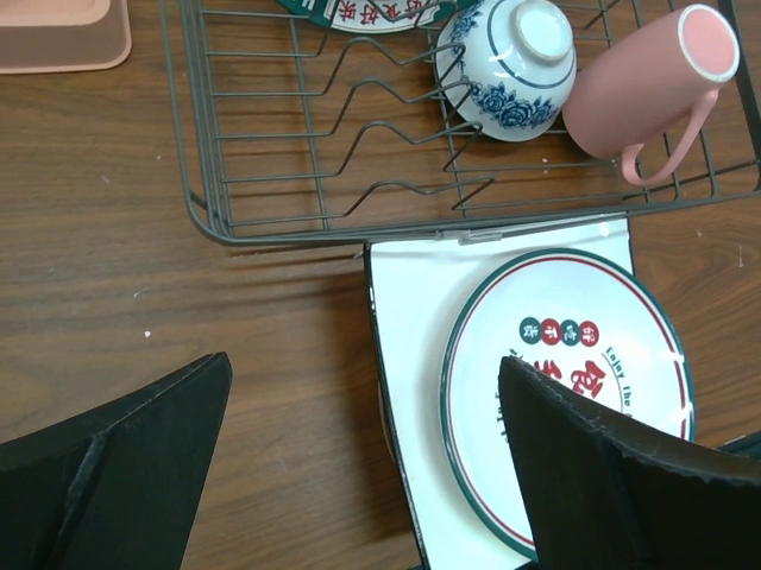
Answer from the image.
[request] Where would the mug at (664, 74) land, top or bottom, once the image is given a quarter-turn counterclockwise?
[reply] top
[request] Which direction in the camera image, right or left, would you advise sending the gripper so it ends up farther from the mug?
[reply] left
